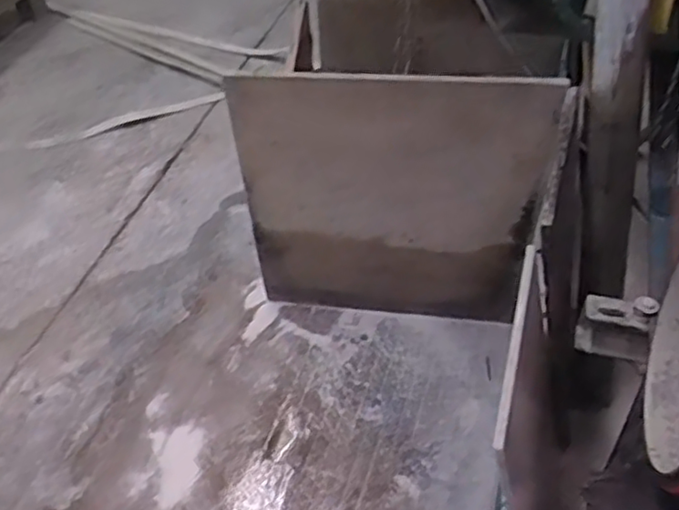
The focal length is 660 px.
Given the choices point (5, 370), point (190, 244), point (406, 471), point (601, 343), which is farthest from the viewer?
point (190, 244)

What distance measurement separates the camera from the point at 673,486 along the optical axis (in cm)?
65.1

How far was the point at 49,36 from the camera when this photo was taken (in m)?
2.328

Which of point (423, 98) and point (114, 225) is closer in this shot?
point (423, 98)

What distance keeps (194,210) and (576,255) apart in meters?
0.979

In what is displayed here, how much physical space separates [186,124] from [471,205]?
102.3cm

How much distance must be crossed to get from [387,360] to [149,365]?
1.669 ft

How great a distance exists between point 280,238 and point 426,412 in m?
0.459

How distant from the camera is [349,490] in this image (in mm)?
1231

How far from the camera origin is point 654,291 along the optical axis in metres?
0.898

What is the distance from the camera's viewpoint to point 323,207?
1.286 meters

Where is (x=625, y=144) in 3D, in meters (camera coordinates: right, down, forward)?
(0.462, -0.178, 1.069)

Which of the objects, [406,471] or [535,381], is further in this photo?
[406,471]

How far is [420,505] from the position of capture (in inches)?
47.74

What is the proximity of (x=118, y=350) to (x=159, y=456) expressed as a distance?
0.903 ft

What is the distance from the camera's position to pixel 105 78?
2.169 m

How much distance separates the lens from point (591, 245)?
3.900 ft

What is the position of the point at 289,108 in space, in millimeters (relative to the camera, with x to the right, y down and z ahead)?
(-84, -245, 1109)

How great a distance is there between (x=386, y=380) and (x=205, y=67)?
1241 mm

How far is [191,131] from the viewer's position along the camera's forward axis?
1.890m

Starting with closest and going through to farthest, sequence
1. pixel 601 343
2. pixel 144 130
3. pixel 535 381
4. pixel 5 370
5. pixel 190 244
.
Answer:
pixel 601 343, pixel 535 381, pixel 5 370, pixel 190 244, pixel 144 130

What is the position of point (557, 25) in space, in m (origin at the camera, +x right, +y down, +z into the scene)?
(0.364, -0.383, 1.106)

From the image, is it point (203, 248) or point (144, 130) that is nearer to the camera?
point (203, 248)
